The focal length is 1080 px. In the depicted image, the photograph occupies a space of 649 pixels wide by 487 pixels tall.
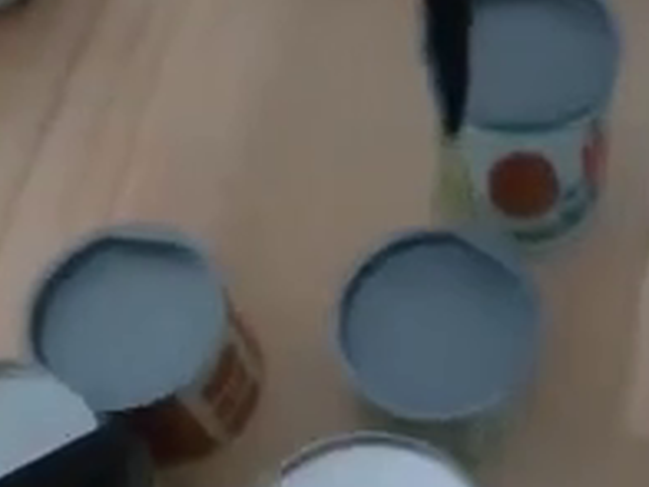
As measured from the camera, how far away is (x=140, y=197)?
60.9 centimetres

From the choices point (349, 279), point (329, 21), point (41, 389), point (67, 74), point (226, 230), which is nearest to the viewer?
point (41, 389)

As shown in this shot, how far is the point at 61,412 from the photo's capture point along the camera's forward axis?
0.945ft

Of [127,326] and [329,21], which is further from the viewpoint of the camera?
[329,21]

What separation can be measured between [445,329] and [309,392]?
2.84 inches

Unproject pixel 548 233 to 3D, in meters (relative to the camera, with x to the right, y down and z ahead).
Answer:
(0.080, -0.003, 0.379)

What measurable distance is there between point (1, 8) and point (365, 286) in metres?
0.44

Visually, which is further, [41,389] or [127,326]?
[127,326]

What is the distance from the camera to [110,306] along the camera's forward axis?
1.146 feet

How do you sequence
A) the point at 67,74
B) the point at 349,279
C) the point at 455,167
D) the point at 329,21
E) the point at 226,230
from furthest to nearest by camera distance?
the point at 67,74, the point at 329,21, the point at 226,230, the point at 455,167, the point at 349,279

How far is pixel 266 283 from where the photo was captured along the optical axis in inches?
15.86

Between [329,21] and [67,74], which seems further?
[67,74]

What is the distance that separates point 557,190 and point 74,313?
0.16 m

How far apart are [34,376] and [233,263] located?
127 millimetres

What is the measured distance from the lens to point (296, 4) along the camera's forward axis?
46.7 cm

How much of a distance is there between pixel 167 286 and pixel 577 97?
0.468ft

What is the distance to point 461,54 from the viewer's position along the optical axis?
0.831ft

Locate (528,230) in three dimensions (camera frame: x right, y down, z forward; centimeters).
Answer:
(7.2, -0.5, 37.5)

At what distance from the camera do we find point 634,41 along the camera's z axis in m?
0.44

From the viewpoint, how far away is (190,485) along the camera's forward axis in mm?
370

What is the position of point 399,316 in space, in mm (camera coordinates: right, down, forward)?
(24, 23, 332)

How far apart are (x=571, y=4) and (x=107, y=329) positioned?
0.596ft

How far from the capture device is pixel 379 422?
369 mm
